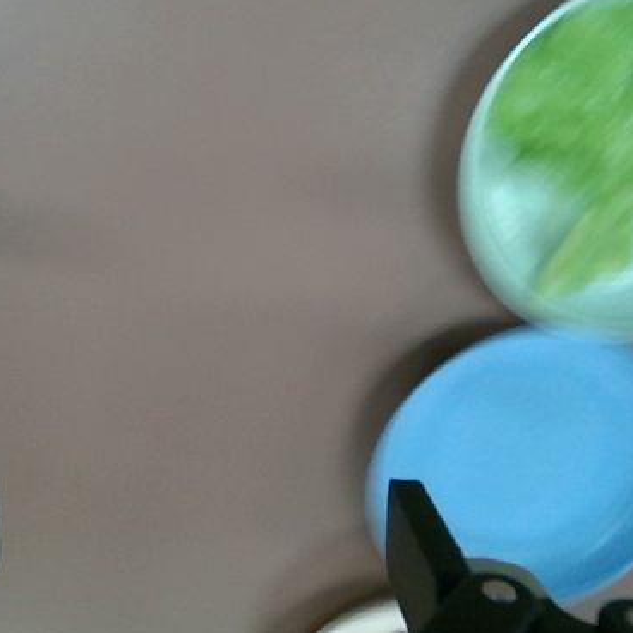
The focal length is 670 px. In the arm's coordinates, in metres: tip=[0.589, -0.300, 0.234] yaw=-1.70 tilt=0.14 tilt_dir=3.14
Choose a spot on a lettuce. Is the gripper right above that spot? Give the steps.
Lettuce: pixel (604, 129)
Going straight down, the gripper lands at: (208, 277)
Gap right in the image ≈ 0.221 m
Gap up in the image ≈ 0.083 m
Image right, in the arm's axes = (cos(yaw), sin(yaw)) = (cos(-1.70), sin(-1.70)) = (-0.129, -0.992)
Image up, in the arm's axes = (-sin(yaw), cos(yaw)) = (0.992, -0.129)
Move = gap right * image right + gap up * image up = 0.221 * (-0.129, -0.992) + 0.083 * (0.992, -0.129) = (0.054, -0.230) m
Goal = tip + move = (0.589, -0.300) + (0.054, -0.230) = (0.643, -0.530) m
Length of the move = sqrt(0.054^2 + (-0.230)^2) = 0.236 m
Lined up (within 0.02 m)? 0.236 >= 0.02, so no
